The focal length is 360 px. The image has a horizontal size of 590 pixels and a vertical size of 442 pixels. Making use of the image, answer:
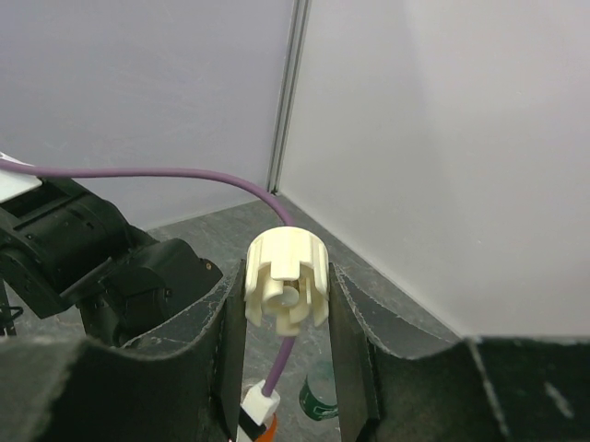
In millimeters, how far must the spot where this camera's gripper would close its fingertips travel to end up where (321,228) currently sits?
853

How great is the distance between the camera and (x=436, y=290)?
806 millimetres

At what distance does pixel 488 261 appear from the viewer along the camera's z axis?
70.2 cm

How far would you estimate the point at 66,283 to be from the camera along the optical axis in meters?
0.243

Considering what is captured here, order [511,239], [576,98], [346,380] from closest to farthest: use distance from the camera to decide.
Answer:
1. [346,380]
2. [576,98]
3. [511,239]

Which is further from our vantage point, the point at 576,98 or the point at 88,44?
the point at 88,44

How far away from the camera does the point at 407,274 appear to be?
85.5 cm

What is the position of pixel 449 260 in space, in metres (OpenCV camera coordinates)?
(0.333, 0.082, 0.765)

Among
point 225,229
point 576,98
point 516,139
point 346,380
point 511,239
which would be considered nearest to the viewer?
point 346,380

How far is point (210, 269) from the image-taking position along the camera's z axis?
0.255m

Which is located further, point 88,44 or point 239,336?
point 88,44

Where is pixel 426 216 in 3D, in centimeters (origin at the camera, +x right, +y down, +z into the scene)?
(28.9, -1.1, 78.2)

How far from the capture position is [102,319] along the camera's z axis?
0.843ft

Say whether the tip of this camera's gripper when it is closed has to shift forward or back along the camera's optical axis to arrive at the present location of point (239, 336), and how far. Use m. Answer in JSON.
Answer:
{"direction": "back", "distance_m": 0.035}

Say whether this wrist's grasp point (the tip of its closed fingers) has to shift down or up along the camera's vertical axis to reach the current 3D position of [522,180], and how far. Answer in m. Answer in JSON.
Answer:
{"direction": "up", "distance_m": 0.093}

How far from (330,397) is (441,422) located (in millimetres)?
478

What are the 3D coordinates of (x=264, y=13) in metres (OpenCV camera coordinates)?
(-0.068, -0.489, 0.838)

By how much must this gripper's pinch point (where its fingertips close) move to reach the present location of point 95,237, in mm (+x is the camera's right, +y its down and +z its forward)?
(-145, -9, 116)

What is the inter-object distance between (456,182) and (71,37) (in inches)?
30.05

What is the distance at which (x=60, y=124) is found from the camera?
27.17 inches

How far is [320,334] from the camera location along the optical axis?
2.293ft

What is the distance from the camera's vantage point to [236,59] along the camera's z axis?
85.6 centimetres

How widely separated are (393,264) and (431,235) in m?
0.137

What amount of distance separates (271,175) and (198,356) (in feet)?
3.541

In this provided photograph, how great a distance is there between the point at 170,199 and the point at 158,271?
0.769m

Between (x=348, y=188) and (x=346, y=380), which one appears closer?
(x=346, y=380)

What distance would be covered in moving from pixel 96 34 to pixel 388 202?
68.2cm
